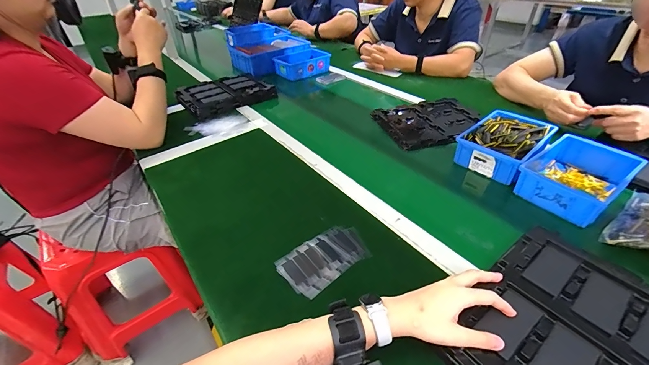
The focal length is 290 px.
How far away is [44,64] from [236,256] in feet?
1.825

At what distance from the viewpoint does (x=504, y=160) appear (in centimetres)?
58.7

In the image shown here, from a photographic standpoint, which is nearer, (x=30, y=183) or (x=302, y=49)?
(x=30, y=183)

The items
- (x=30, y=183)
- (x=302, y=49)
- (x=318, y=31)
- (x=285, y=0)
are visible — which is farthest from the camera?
(x=285, y=0)

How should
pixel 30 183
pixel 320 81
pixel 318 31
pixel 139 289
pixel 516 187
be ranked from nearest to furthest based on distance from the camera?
pixel 516 187 < pixel 30 183 < pixel 320 81 < pixel 139 289 < pixel 318 31

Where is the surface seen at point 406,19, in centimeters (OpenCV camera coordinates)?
(36.4, -71.9, 129.9)

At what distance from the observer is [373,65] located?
46.66 inches

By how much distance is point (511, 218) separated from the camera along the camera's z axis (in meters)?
0.604

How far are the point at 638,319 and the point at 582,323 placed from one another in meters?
0.070

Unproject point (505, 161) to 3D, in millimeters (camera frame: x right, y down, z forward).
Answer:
(360, -42, 586)

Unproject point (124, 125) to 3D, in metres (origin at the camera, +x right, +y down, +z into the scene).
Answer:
(-0.466, -0.133, 0.686)

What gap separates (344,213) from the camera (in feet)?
1.778

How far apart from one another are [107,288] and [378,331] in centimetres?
144.7

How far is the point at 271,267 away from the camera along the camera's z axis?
0.466 meters

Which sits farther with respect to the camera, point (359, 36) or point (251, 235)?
point (359, 36)

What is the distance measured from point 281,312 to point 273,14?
1.957 meters

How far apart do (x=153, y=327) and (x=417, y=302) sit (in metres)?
1.091

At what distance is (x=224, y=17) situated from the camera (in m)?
2.113

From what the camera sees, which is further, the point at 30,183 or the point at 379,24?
the point at 379,24

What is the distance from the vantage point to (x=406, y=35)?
1321 millimetres

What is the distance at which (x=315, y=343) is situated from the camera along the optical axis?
320mm

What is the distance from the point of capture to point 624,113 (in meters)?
0.643

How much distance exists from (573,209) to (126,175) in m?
1.052
